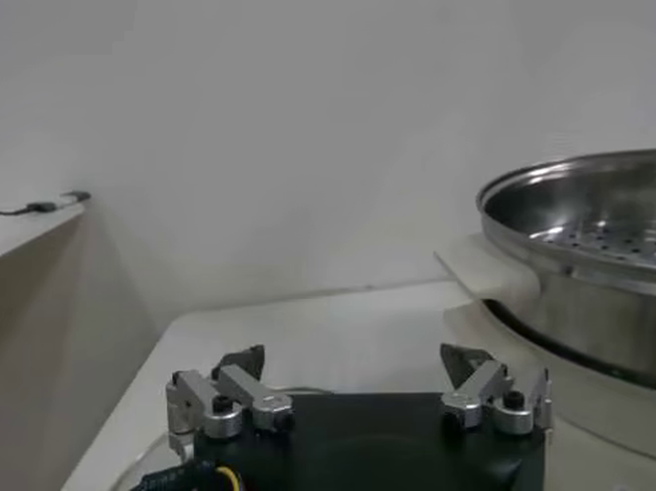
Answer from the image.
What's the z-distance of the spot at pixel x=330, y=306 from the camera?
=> 68.0 cm
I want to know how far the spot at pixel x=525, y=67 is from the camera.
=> 60.1 cm
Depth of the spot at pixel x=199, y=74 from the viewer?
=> 62.0 cm
